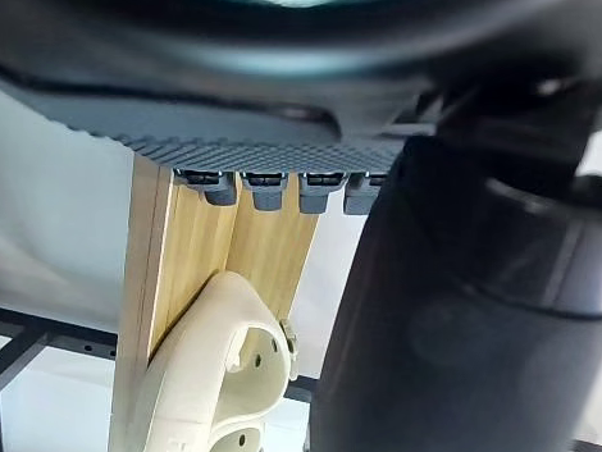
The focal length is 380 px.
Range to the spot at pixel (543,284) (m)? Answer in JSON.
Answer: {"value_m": 0.046}
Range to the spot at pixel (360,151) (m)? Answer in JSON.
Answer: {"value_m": 0.065}
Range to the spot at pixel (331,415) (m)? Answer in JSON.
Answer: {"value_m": 0.061}
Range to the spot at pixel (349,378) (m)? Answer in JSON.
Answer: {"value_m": 0.059}
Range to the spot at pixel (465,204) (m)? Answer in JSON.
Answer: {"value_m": 0.050}
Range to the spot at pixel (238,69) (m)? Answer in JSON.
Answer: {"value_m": 0.048}
